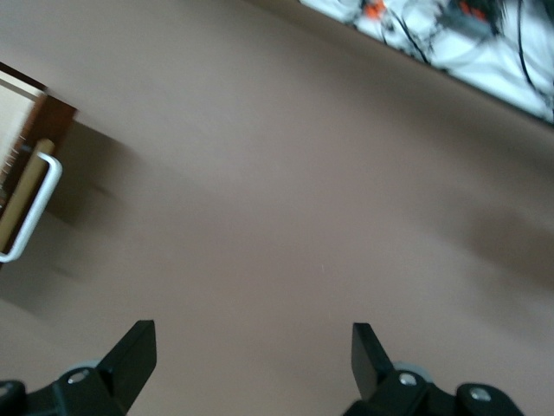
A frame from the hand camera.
Does the gap between the lens and the spot at pixel (44, 154) exceed 1000 millimeters?
[1] No
[2] Yes

[1] No

In three-dimensional space, how far apart are the spot at pixel (430, 234) and the spot at pixel (465, 289)?
[1] 163 millimeters
[2] 230 millimeters
[3] 323 millimeters
[4] 116 millimeters

[4] 116 millimeters

Tell me how far into the scene the spot at pixel (465, 289) sits, measured from the camera.
[1] 1861 millimeters
[2] 590 millimeters
[3] 332 millimeters
[4] 1048 millimeters

[2] 590 millimeters

Estimate the distance between the camera and the spot at pixel (355, 204).
[1] 1084 millimeters
[2] 3553 millimeters
[3] 1963 millimeters
[4] 599 millimeters

[4] 599 millimeters

What's the length of the vector from the spot at pixel (355, 204) to the spot at pixel (216, 401)?
[1] 438 millimeters
[2] 678 millimeters
[3] 1049 millimeters

[1] 438 millimeters

Distance of the spot at pixel (216, 401) from the lens?
[1] 606 millimeters
[2] 2011 millimeters
[3] 1104 millimeters

[1] 606 millimeters

Guess how far the spot at pixel (430, 234) is from the lens.
[1] 593 millimeters
[2] 287 millimeters

[1] 593 millimeters

